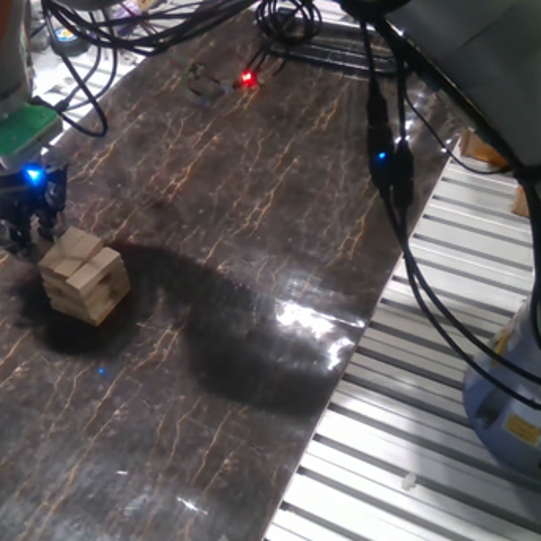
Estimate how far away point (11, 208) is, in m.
0.873
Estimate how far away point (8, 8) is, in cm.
67.5
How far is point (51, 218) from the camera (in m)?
0.943
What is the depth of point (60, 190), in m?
0.935
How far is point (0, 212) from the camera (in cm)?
86.3
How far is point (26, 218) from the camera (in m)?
0.893
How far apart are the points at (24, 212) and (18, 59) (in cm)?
21.2
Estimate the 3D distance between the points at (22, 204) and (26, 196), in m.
0.033
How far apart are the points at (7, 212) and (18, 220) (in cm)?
2.5
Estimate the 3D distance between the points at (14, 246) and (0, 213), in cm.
5.5
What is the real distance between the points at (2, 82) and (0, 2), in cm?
8.4
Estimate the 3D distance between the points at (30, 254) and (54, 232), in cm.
4.4
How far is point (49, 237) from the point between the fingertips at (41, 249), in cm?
2.1
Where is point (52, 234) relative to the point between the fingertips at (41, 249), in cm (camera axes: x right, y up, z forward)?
1.8, 2.0, -1.1
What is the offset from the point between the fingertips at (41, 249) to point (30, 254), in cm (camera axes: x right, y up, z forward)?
-0.6, -0.7, -2.8
